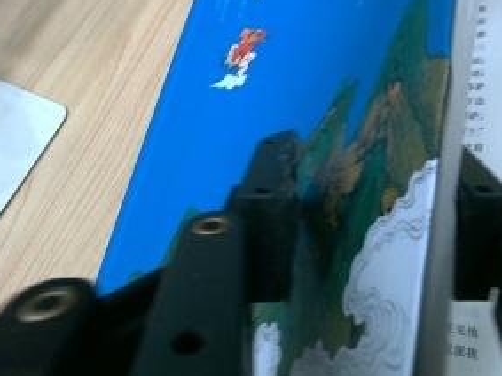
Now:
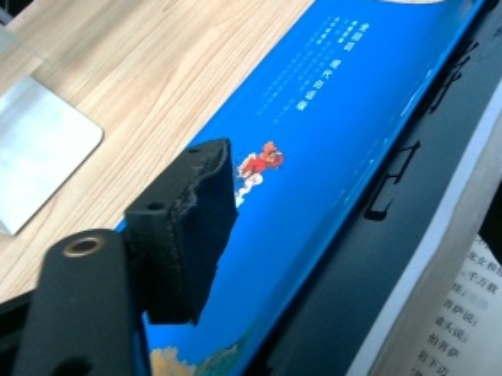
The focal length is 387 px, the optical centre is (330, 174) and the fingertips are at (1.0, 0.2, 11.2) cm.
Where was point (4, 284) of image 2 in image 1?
out of view
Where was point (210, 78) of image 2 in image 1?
[167, 37]
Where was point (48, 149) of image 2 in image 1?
[11, 136]
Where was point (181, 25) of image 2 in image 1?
out of view
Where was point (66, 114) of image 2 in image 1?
[21, 101]
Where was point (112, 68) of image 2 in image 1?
[63, 46]
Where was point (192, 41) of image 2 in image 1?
[141, 6]
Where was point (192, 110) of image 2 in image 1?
[155, 70]
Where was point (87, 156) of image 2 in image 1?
[54, 135]
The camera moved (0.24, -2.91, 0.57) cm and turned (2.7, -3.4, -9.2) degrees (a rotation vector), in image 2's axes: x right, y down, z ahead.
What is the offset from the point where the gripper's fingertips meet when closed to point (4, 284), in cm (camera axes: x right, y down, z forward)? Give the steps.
Match in image 1: out of view, so can't triangulate
Estimated depth ≈ 22.3 cm
Right of the camera ≈ -19.0 cm
Down from the camera ≈ 6.5 cm
From the fingertips = (right, down, depth) − fingertips = (-19.0, 6.5, 22.3) − (1.0, 0.2, 11.2) = (-20.0, 6.3, 11.1) cm
Between the fingers? no
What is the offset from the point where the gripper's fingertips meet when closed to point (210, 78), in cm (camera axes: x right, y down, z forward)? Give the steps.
Match in image 1: (167, 37)
Lens distortion: small
With the camera's turn undone = (167, 37) rotated by (-2.7, 3.4, 9.2) degrees = (217, 38)
Shift in y = 38 − 78 = -40 px
Pixels from centre = 38 − 174 = -136 px
Depth = (focal length × move down − pixels from centre × move ahead) ÷ shift = (387 × (-2.91) − (-136) × 0.57) ÷ (-40) = (-1126.17 − (-77.52)) ÷ (-40) = -1048.65 ÷ (-40) = 26.2 cm
Right of the camera = (x − centre x) × depth ÷ focal length = (210 − 330) × 26.2 ÷ 387 = -8.1 cm
Down from the camera = (y − centre y) × depth ÷ focal length = (78 − 174) × 26.2 ÷ 387 = -6.5 cm
From the fingertips = (right, down, depth) − fingertips = (-8.1, -6.5, 26.2) − (1.0, 0.2, 11.2) = (-9.1, -6.7, 15.0) cm
Between the fingers? no
